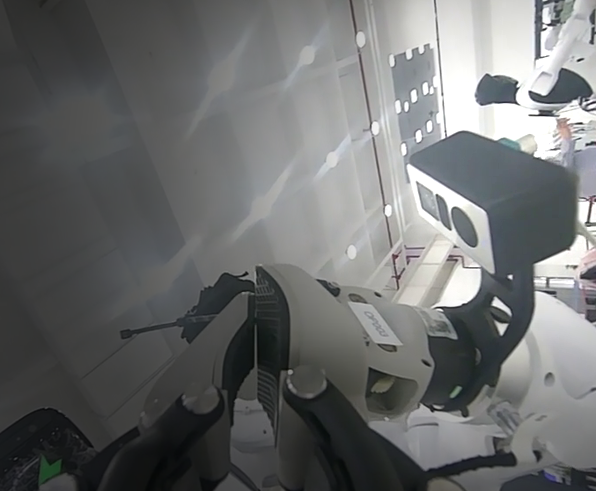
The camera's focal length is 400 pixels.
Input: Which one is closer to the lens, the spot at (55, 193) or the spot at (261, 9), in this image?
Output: spot at (55, 193)
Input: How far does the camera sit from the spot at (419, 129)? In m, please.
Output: 7.33
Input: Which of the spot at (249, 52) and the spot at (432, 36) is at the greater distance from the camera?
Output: spot at (432, 36)
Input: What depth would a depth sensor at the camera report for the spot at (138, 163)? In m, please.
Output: 3.43
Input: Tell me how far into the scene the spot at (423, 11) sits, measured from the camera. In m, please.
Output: 6.50
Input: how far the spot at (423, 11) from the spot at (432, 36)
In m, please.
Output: 0.37
